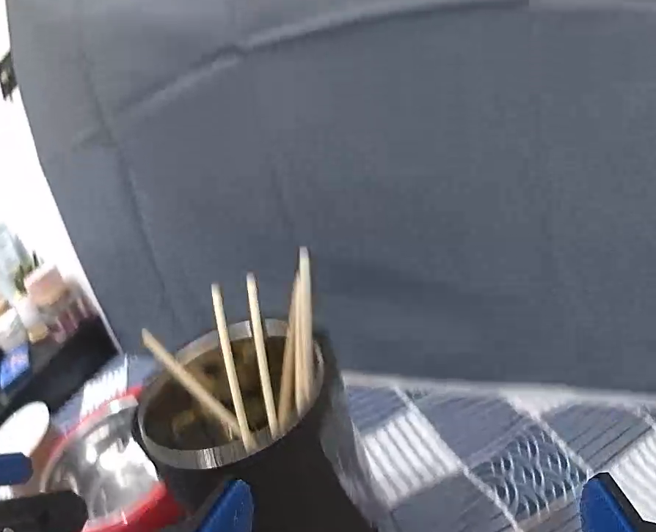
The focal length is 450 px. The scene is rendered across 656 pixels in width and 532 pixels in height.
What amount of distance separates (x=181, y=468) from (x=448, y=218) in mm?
240

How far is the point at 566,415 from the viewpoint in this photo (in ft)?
1.04

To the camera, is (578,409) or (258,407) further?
(578,409)

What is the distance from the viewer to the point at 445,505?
11.05 inches

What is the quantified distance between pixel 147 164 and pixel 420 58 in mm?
284

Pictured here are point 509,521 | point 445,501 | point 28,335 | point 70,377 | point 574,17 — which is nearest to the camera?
point 574,17

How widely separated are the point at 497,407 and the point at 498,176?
19.6cm

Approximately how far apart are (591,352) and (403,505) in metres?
0.19

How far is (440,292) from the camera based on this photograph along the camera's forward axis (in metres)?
0.35

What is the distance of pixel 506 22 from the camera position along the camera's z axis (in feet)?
0.77

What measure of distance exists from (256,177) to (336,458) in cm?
25.2

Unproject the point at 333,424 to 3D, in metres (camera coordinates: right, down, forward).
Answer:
(0.001, 0.069, 0.190)

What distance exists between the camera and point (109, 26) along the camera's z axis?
0.37 metres

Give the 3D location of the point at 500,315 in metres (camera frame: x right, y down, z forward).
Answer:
(0.134, 0.036, 0.333)

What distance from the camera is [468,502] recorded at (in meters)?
0.28

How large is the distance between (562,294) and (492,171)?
107mm

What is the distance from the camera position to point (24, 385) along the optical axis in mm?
500

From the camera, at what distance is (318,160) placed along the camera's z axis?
34.1 centimetres

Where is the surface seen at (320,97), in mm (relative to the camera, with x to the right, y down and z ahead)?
(-9, -124, 315)

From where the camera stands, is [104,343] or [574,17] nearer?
[574,17]

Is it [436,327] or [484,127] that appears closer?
[484,127]

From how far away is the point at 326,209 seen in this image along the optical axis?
35.9 centimetres

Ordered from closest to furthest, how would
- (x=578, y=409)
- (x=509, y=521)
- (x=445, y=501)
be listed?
(x=509, y=521)
(x=445, y=501)
(x=578, y=409)
